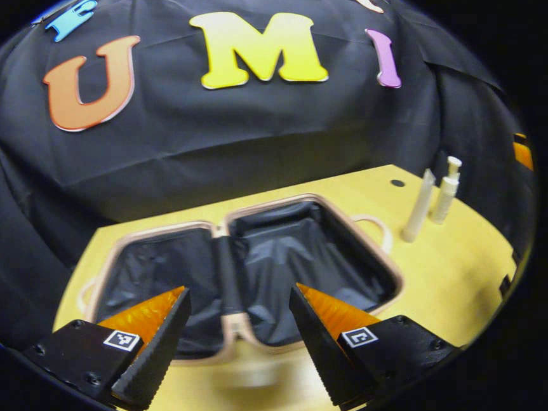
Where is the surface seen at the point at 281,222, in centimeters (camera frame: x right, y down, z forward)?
(1.6, 3.8, 41.2)

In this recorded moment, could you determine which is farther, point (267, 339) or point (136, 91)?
point (136, 91)

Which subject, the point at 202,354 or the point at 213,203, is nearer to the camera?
the point at 202,354

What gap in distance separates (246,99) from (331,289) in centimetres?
47.8

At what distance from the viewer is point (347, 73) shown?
0.446m

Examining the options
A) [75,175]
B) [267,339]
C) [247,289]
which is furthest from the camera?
[75,175]

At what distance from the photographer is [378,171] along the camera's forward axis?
0.660 m

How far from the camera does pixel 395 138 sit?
635 millimetres

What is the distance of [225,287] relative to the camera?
0.238 meters

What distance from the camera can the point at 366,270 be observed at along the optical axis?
293 mm

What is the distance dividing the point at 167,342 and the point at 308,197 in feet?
1.288

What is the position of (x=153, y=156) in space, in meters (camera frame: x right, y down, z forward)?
(-0.285, -0.136, 0.407)

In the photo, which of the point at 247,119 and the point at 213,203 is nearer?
the point at 247,119

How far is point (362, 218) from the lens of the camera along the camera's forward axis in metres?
0.445

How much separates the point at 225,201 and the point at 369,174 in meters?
0.487

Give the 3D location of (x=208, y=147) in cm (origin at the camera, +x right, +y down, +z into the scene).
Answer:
(-15.3, -16.0, 44.6)

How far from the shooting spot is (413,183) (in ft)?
1.916

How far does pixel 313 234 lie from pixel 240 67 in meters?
0.465

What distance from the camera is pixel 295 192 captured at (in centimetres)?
56.0

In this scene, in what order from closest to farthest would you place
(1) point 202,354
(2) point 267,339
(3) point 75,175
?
(1) point 202,354 → (2) point 267,339 → (3) point 75,175

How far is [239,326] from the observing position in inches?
7.58

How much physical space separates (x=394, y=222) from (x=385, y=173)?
305mm

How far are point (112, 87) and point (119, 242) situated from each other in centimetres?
41.6
